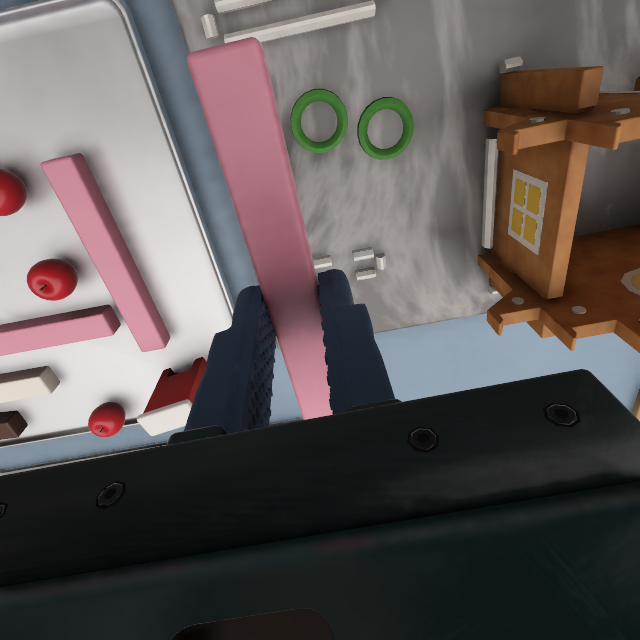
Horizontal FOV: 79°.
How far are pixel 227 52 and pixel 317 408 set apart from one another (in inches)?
5.09

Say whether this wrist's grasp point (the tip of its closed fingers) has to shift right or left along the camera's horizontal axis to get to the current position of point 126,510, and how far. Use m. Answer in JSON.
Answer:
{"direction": "left", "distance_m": 0.020}

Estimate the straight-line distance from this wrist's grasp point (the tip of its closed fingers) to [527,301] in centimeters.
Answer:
13.5

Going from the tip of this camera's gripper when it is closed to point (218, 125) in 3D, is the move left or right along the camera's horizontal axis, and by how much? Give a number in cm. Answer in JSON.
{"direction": "left", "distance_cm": 1.9}

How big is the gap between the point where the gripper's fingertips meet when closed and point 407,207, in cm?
13.2

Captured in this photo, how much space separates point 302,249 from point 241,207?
2.3 cm

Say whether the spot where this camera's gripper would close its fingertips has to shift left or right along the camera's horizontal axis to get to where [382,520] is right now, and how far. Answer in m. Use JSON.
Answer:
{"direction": "right", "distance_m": 0.018}

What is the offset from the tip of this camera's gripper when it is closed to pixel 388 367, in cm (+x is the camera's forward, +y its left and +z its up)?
(18.7, -7.0, -5.0)

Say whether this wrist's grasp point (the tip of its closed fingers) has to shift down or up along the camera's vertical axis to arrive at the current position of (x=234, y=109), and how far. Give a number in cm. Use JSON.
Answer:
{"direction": "up", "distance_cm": 5.0}

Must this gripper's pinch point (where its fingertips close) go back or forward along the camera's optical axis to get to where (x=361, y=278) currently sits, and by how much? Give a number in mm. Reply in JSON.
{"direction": "forward", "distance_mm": 111}

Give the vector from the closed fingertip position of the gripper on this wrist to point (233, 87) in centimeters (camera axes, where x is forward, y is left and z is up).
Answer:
(-5.0, 1.4, 5.4)

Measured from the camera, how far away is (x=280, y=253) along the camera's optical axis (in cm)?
12.8

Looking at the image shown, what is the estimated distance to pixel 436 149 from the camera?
0.753 feet

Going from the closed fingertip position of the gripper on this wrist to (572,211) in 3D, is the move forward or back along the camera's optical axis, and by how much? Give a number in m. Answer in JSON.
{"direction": "forward", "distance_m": 0.027}

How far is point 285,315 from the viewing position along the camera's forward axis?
0.141 meters

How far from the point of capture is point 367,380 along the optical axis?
0.090 metres

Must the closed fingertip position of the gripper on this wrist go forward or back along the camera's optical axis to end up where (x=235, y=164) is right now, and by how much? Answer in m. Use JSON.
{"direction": "back", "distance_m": 0.040}

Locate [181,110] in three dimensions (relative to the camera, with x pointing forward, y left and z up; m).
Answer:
(0.228, 0.082, 0.125)

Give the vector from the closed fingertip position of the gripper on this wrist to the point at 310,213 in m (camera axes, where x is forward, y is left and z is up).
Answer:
(0.094, -0.003, 0.060)

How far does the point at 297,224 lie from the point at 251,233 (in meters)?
0.015
